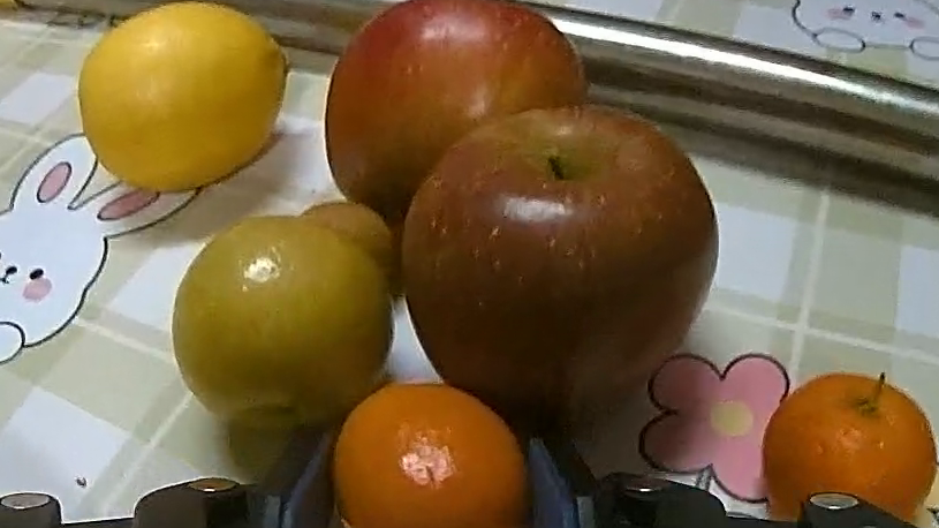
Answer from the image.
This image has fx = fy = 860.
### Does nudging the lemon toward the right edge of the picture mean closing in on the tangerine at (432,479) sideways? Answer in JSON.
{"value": "yes"}

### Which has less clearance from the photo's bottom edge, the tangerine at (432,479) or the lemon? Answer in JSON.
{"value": "the tangerine"}

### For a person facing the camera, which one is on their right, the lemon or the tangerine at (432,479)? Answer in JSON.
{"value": "the lemon"}

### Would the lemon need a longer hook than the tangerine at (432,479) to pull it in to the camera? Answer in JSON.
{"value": "yes"}

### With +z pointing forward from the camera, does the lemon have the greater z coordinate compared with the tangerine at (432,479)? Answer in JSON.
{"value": "yes"}

